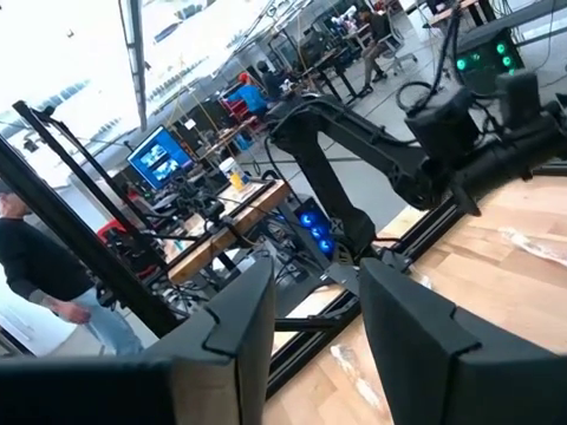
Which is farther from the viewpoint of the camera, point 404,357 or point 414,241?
point 414,241

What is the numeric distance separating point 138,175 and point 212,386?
153.34 inches

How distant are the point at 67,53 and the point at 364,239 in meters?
4.424

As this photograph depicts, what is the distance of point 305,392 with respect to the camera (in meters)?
0.680

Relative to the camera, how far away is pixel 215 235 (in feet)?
6.458

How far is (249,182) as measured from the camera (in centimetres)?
244.9

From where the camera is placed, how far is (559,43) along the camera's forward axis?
11.151ft

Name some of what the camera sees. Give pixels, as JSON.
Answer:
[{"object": "standing person", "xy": [39, 274]}]

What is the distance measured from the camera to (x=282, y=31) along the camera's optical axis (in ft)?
17.954

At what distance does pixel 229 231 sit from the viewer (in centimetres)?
194.4

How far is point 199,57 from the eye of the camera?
511.3 centimetres

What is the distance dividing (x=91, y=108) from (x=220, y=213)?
3.546m

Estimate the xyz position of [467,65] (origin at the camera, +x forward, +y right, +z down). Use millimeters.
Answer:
(3501, 1696, -1359)

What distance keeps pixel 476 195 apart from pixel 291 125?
288mm

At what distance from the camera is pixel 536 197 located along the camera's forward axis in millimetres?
709

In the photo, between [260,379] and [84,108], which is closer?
[260,379]

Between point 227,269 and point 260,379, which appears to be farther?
point 227,269

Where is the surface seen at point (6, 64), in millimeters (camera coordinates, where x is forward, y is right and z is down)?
(3614, -2636, -1411)
